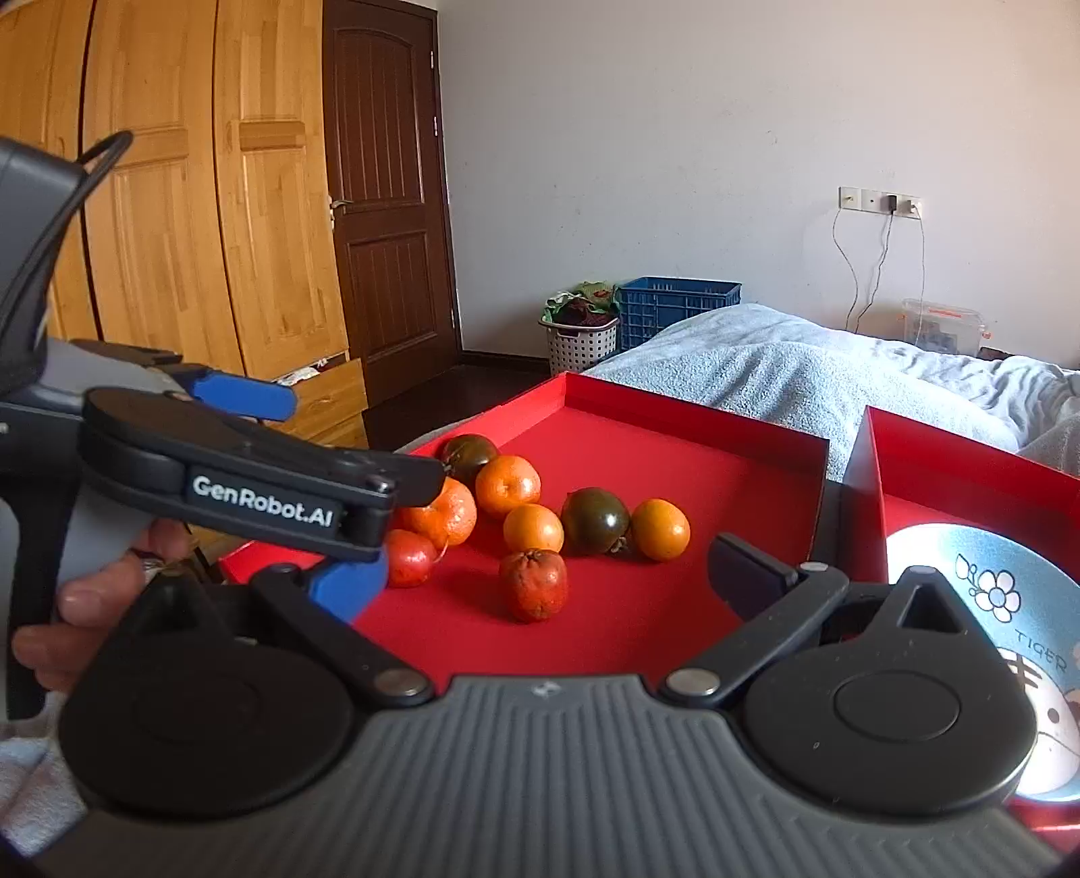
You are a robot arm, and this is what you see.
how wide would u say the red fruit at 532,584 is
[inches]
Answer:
1.1 in
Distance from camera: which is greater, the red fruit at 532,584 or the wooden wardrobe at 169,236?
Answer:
the wooden wardrobe
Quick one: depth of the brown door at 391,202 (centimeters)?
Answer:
222.5 cm
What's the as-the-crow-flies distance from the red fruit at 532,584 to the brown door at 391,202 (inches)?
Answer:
95.5 in
